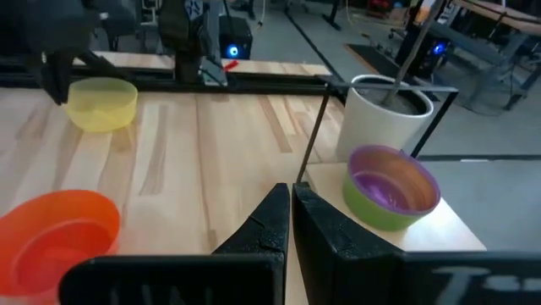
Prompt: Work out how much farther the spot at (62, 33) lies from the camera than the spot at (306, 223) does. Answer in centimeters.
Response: 15.8 cm

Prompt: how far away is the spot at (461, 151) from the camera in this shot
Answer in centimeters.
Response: 226.7 cm

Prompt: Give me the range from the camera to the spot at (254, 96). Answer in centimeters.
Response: 64.0 cm

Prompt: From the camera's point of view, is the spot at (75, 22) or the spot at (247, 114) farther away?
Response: the spot at (247, 114)

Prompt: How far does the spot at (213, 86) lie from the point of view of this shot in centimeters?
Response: 60.9 cm

